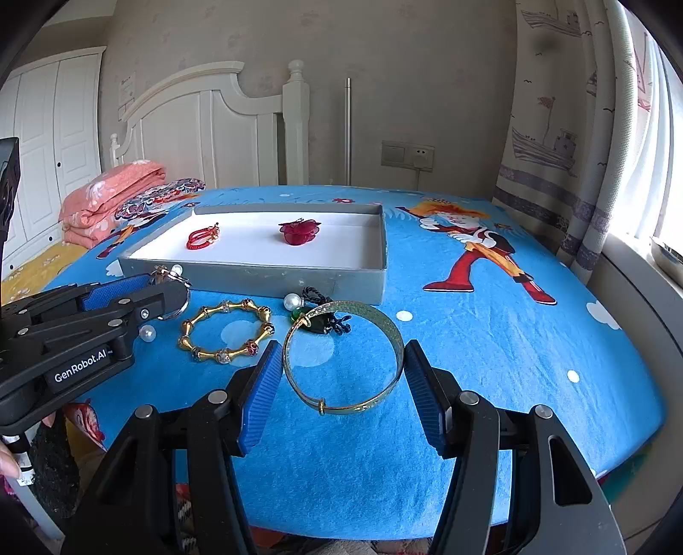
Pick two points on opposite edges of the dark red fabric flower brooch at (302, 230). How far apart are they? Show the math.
True size ≈ 4.0 cm
Endpoints: (284, 236), (318, 226)
Size in the image = √((318 - 284)² + (236 - 226)²) = 35 px
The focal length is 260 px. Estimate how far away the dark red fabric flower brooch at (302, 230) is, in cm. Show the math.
Distance = focal length × true size / size in the image = 260 × 4.0 / 35 = 29.7 cm
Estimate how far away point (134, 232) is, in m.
0.38
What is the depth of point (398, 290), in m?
0.23
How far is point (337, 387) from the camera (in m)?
0.14
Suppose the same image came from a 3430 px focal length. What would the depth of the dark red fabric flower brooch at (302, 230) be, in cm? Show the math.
Distance = focal length × true size / size in the image = 3430 × 4.0 / 35 = 392.0 cm
